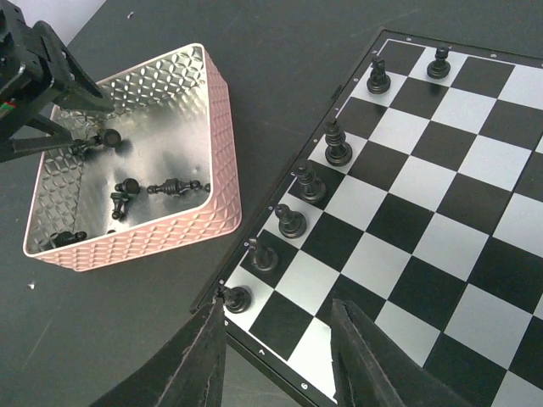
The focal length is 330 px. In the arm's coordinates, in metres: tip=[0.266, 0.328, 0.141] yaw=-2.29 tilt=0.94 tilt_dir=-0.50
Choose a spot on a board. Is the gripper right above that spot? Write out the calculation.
Board: pixel (425, 232)
Spot straight below the gripper: (333, 344)
Gap right in the picture ≈ 0.062 m
Gap up in the picture ≈ 0.063 m
Picture right, in the arm's axes = (cos(yaw), sin(yaw)) = (cos(-2.29), sin(-2.29)) = (-0.659, -0.752)
Picture up, in the arm's axes = (-sin(yaw), cos(yaw)) = (0.752, -0.659)
Move = gap right × picture right + gap up × picture up = 0.062 × (-0.659, -0.752) + 0.063 × (0.752, -0.659) = (0.007, -0.088) m
New position = tip + move = (0.266, 0.328) + (0.007, -0.088) = (0.273, 0.240) m
Distance to move = √(0.007² + (-0.088)²) = 0.088 m
Lined up (within 0.02 m)? 0.088 ≥ 0.02, so no
